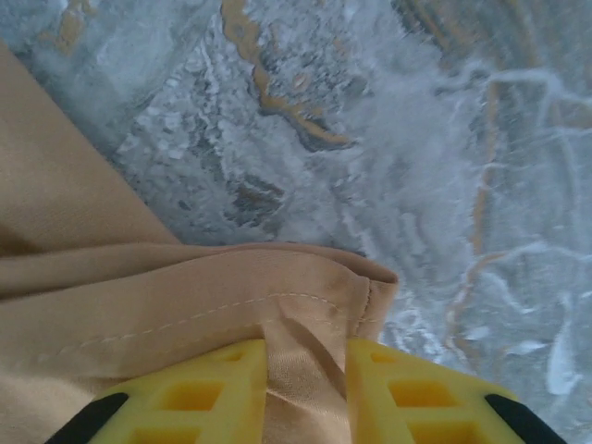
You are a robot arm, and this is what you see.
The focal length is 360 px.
how far the tan-orange cloth at (107,301) from gripper fingers
Tell me briefly.
Answer:
The fingertips are 4.9 cm from the tan-orange cloth at (107,301).
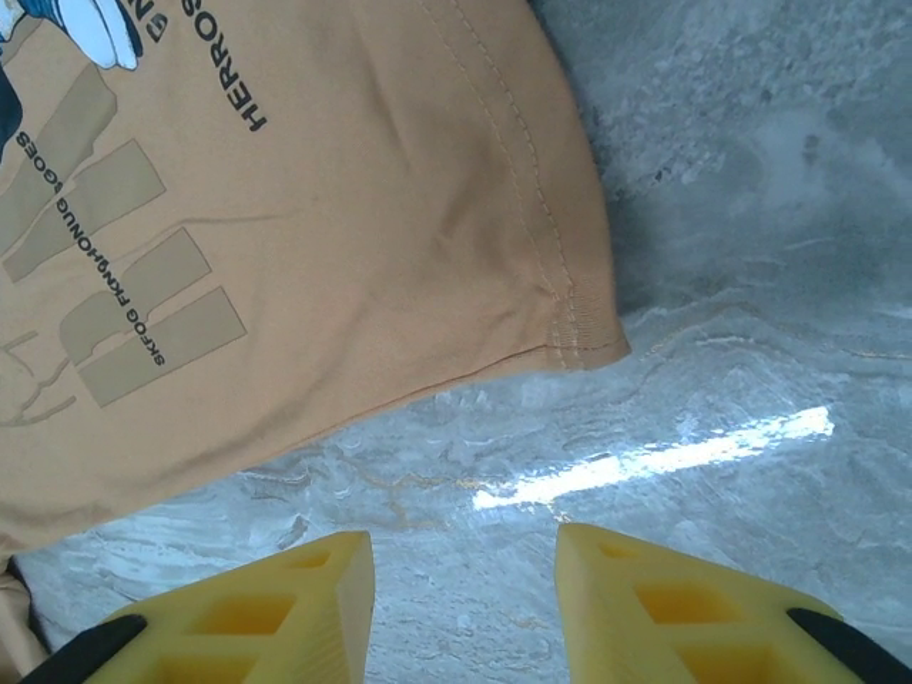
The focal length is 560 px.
how far the tan cloth at (308,221) from gripper fingers
Tell me briefly.
Answer:
The fingertips are 10.0 cm from the tan cloth at (308,221).
